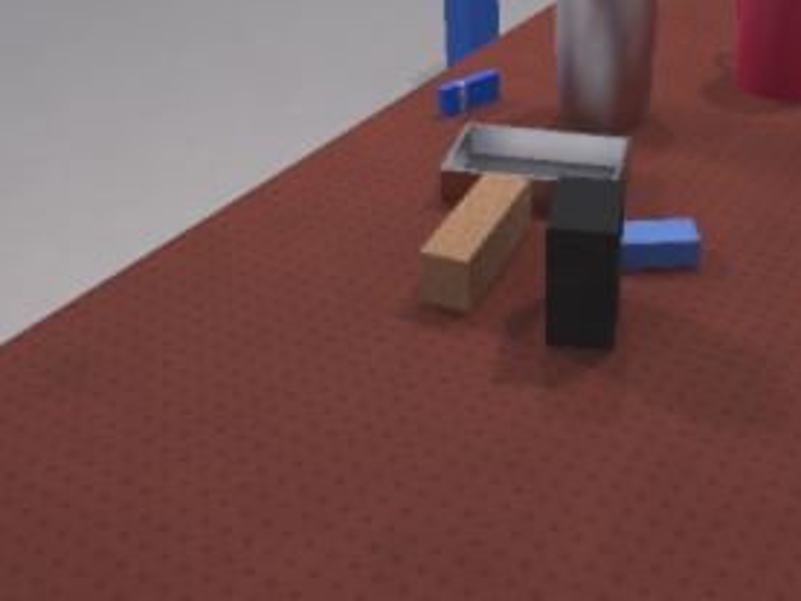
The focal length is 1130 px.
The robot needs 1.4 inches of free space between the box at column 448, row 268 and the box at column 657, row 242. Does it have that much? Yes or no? Yes.
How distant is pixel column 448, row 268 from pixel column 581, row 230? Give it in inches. 3.9 inches.
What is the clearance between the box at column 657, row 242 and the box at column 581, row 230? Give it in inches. 0.9 inches.
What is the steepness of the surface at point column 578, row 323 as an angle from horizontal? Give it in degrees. 90°.
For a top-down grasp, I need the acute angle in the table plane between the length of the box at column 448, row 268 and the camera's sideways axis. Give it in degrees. 65°.
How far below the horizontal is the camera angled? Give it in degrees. 34°.
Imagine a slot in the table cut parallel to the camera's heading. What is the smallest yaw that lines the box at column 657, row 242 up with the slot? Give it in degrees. 86°.
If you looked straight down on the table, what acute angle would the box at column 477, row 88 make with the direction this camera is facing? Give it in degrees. 59°.
